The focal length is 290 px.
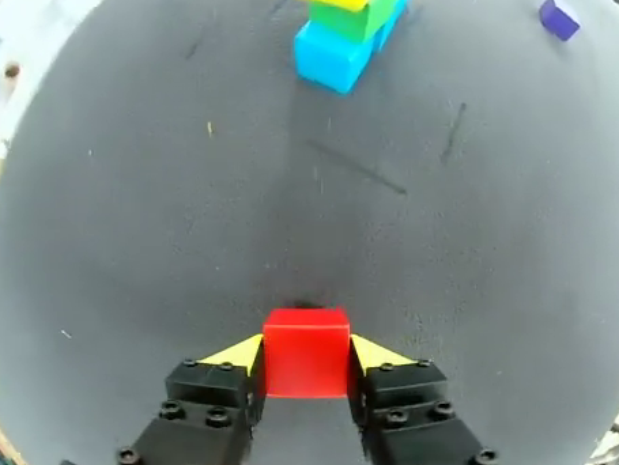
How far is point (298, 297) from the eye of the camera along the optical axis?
13.3cm

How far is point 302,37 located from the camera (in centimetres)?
11.0

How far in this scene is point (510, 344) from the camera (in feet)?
0.411

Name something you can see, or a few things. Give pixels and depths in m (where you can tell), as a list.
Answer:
- purple cube (561,19)
- loose red cube (306,355): 0.098 m

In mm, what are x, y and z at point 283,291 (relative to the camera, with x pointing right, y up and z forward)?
(-12, -28, 134)

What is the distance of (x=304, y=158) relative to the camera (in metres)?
0.138

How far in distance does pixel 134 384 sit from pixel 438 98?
0.808 feet

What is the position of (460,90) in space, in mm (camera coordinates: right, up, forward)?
(89, 83, 137)

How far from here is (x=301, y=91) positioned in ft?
0.461

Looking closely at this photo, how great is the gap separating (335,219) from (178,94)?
0.387ft

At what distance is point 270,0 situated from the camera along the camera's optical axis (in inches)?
5.78

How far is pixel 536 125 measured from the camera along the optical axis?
134mm

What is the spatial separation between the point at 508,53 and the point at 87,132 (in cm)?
30.2

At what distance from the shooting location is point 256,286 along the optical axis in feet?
0.441

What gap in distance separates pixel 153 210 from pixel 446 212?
0.507ft
